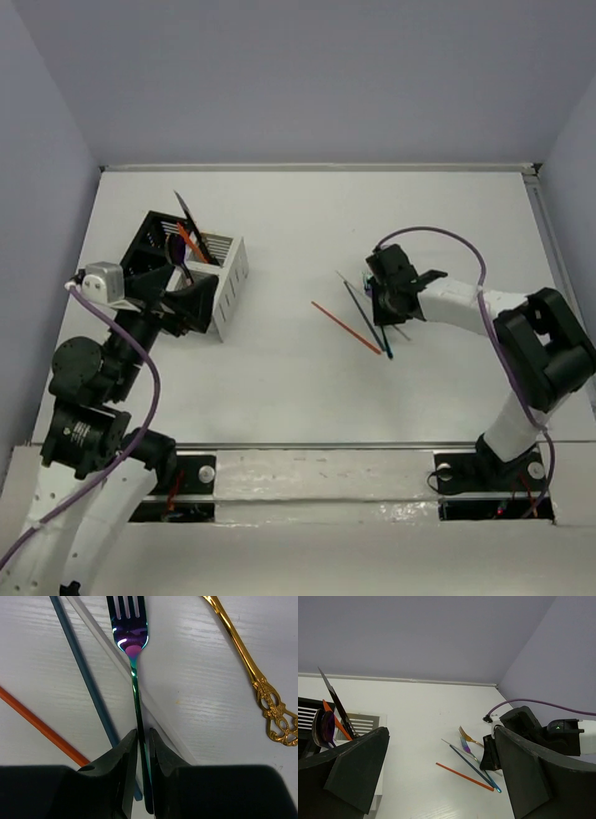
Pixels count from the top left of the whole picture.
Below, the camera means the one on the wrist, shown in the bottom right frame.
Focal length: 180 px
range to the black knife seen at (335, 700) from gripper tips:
29.8 centimetres
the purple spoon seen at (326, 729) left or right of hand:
left
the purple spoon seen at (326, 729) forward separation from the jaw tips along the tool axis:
8.1 centimetres
